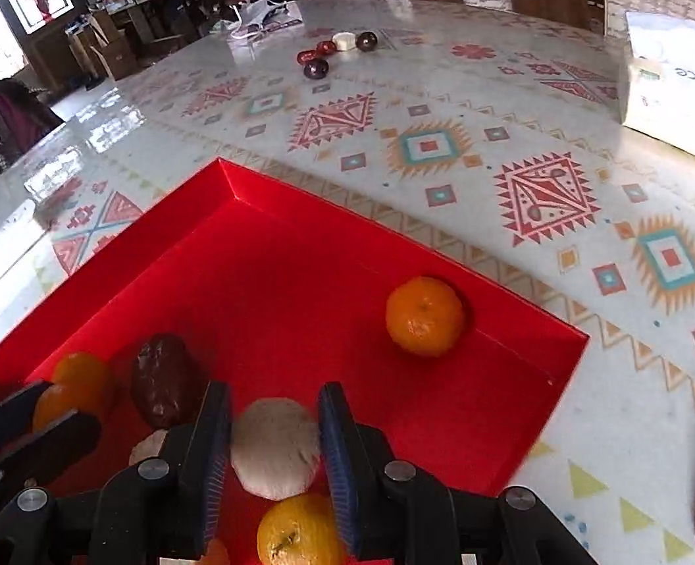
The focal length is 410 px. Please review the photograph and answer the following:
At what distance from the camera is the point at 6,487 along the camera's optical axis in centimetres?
8.1

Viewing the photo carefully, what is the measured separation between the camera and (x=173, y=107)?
424 millimetres

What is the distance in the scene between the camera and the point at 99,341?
0.203 m

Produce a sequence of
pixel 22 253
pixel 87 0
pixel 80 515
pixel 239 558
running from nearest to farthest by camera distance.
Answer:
pixel 80 515 < pixel 239 558 < pixel 22 253 < pixel 87 0

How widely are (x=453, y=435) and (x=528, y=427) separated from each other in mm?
32

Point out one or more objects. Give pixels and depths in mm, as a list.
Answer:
- dark fruit (162, 379): 155 mm

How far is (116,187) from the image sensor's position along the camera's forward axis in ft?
1.057

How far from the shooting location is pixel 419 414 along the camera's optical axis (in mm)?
157

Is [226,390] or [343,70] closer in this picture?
[226,390]

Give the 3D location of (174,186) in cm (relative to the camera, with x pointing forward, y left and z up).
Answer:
(30.1, 13.9, 8.0)

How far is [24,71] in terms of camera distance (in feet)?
10.167

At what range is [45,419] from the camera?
5.11 inches

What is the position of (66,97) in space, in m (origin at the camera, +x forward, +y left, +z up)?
(3.518, 3.166, 2.240)

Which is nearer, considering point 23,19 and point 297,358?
point 297,358

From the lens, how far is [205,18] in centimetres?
279.1

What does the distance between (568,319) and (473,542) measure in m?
0.139

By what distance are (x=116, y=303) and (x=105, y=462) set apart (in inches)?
4.10

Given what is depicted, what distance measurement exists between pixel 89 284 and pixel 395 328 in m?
0.180
